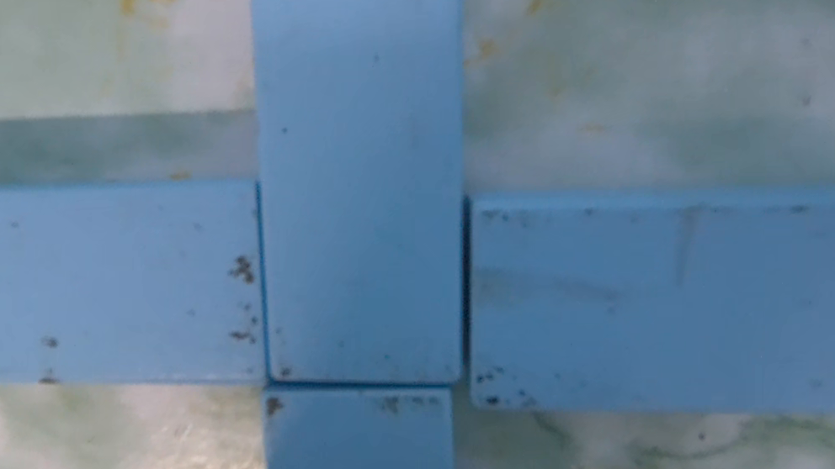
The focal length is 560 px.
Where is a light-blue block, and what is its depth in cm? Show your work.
Location: (90, 284)
Endpoints: (67, 185), (72, 381)
Size in pixels = sqrt((72 - 67)**2 + (381 - 185)**2) = 196 px
Real size ~ 2.9 cm
Depth = focal length * real size / size in pixels = 560 * 2.9 / 196 = 8.3 cm
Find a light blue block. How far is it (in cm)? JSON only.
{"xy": [359, 445], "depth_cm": 8.4}
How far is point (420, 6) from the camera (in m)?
0.075
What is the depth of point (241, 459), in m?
0.104
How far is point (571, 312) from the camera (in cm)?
8.0
